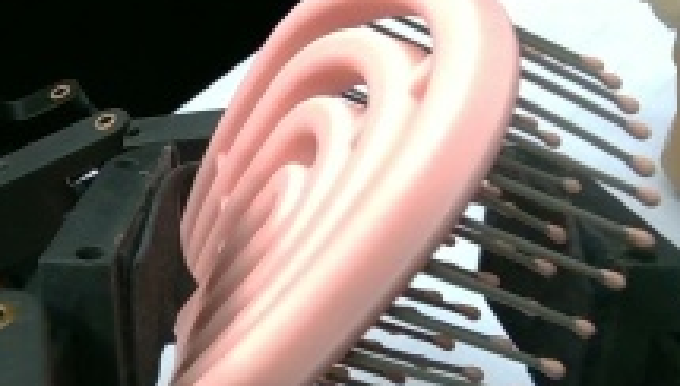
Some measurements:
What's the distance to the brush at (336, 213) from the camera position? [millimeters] 67 millimeters
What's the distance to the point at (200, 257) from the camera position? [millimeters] 113 millimeters
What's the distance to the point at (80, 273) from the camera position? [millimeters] 66 millimeters
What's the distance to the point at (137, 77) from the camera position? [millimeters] 1252 millimeters
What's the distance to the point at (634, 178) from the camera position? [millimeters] 311 millimeters
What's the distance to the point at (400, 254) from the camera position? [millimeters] 61 millimeters
